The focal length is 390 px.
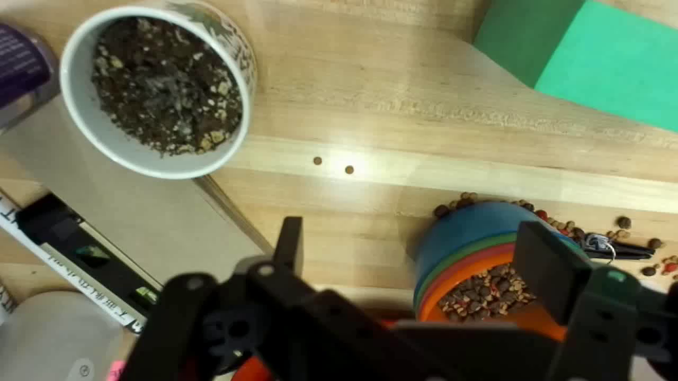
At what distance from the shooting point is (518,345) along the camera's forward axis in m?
0.089

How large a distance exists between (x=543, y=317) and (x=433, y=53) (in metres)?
0.208

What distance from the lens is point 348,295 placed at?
1.102ft

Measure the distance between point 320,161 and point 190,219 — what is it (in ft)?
0.324

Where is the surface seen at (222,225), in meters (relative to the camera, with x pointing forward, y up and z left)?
(0.271, -0.024, 0.082)

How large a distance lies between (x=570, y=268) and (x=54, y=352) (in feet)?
1.068

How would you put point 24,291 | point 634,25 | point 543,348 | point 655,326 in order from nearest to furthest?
1. point 543,348
2. point 655,326
3. point 634,25
4. point 24,291

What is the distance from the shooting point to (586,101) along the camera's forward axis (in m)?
0.165

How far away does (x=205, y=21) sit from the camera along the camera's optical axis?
0.577 feet

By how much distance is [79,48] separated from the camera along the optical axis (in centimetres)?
16.7

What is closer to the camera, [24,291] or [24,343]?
[24,343]

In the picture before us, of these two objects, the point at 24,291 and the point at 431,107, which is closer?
the point at 431,107

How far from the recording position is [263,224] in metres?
0.286

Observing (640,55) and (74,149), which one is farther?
(74,149)

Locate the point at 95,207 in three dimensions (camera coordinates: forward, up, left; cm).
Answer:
(25.7, -1.1, 16.2)

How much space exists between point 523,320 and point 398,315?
10.5cm

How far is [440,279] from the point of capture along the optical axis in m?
0.233

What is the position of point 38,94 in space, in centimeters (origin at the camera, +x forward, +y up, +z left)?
(20.5, 5.0, 15.8)

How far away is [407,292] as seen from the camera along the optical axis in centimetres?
33.8

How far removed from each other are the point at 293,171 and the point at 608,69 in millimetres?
178

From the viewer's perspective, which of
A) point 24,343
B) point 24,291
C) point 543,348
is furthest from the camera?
point 24,291

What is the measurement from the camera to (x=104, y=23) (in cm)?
16.1

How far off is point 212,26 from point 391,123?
11.9 centimetres
